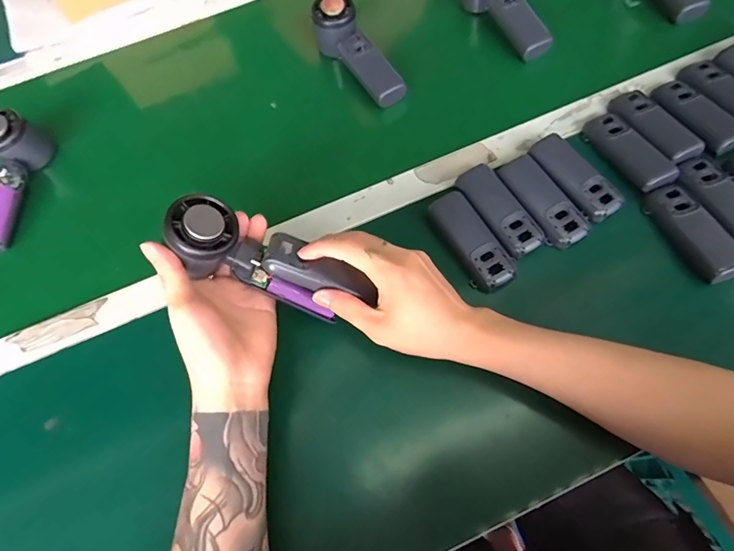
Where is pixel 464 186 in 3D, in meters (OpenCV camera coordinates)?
(0.101, -0.091, 0.447)

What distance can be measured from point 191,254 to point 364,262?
0.435 ft

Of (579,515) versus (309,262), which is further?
(579,515)

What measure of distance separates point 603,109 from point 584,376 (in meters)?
0.331

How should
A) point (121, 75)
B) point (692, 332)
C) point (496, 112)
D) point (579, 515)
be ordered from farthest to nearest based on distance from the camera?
point (496, 112)
point (692, 332)
point (121, 75)
point (579, 515)

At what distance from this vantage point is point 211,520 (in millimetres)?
294

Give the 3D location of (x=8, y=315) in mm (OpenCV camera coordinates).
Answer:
(-619, 69, 760)

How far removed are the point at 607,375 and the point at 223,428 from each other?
286 millimetres

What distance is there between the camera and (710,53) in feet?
1.632

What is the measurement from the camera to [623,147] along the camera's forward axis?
0.448 metres

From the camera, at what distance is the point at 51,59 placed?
0.623m

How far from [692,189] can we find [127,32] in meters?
0.749

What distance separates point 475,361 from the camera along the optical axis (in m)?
0.348

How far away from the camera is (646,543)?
1.405 ft

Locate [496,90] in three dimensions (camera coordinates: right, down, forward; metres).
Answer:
(0.327, -0.467, 1.095)

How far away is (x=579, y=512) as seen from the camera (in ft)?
1.511

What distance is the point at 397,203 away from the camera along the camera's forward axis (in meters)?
0.471

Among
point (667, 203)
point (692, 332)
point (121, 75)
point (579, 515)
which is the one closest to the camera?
point (667, 203)

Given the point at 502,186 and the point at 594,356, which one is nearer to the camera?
the point at 594,356

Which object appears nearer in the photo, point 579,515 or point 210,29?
point 579,515

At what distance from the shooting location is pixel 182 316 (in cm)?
32.4

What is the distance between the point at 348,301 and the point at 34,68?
0.603m

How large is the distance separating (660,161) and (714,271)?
0.123 metres
